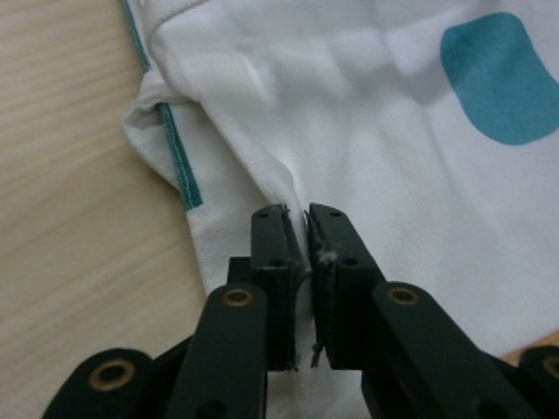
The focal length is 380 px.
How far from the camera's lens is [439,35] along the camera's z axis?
22.4 centimetres

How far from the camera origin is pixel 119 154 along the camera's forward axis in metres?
0.152

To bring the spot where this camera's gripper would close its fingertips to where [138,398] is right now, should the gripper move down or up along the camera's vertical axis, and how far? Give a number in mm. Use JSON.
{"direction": "down", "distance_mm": 20}

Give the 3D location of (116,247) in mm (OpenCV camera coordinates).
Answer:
(-59, 14, 134)

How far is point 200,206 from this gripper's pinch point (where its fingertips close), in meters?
0.043

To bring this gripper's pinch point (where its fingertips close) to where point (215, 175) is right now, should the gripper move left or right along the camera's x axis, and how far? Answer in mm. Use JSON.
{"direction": "left", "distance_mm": 31}

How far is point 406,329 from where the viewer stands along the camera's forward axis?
63mm

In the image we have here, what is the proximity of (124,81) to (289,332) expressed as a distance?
0.467ft

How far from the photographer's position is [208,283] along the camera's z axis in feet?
0.430

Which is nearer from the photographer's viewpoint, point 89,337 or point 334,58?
point 89,337

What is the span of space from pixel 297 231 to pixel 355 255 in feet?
0.106

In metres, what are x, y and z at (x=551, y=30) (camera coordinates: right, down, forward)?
(0.177, -0.117, 0.252)

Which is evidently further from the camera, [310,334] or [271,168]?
[271,168]

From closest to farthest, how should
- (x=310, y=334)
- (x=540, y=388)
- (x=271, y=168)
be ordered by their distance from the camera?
1. (x=540, y=388)
2. (x=310, y=334)
3. (x=271, y=168)

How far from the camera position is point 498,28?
23.6 cm

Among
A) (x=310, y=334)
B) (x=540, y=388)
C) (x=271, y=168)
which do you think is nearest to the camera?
(x=540, y=388)

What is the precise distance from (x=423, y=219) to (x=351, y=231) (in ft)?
0.306

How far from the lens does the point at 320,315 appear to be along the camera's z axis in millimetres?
88

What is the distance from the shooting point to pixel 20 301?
11.9 cm

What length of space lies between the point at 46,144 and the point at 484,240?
195 mm

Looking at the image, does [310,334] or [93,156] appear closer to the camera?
[310,334]

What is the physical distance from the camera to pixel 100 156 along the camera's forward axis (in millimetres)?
150

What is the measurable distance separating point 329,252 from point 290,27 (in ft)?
0.476

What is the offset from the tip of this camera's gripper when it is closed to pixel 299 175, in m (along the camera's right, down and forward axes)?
(0.002, -0.021, 0.050)

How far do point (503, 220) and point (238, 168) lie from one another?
0.432 feet

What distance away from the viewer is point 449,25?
0.229 metres

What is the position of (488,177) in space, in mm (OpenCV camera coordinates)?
(106, -17, 197)
